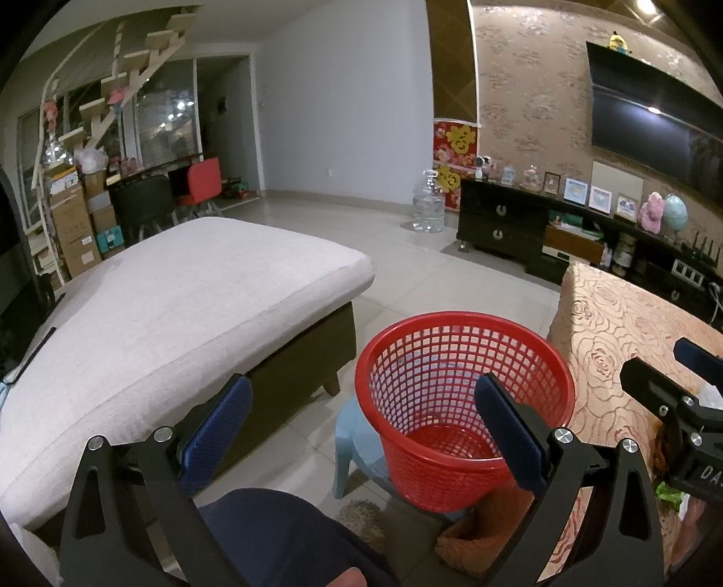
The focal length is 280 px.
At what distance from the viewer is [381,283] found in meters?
1.312

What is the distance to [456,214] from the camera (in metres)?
1.896

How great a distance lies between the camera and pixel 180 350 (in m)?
0.317

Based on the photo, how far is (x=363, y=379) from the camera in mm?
236

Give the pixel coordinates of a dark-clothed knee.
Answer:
(280, 538)

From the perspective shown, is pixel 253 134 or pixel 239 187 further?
pixel 239 187

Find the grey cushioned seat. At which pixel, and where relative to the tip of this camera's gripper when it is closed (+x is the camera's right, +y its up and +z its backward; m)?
(158,316), offset (-0.335, 0.008, -0.242)

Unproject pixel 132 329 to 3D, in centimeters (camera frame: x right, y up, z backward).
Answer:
(-37.3, -4.7, -33.9)

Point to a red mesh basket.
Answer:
(461, 407)

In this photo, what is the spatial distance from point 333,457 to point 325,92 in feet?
9.188

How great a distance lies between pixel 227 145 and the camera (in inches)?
134.84

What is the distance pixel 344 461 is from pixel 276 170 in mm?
3394

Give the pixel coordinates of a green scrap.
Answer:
[669, 492]

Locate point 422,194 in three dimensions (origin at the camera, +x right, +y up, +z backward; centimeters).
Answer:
(41.1, 72.1, -178.0)

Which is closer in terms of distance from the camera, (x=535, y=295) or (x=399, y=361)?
(x=399, y=361)

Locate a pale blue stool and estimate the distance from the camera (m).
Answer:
[357,447], 0.358 m

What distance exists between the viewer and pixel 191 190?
1.716 m

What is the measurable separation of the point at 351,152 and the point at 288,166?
999 millimetres

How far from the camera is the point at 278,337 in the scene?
16.65 inches

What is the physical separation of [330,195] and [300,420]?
240.0cm

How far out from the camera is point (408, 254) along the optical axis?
5.144 ft
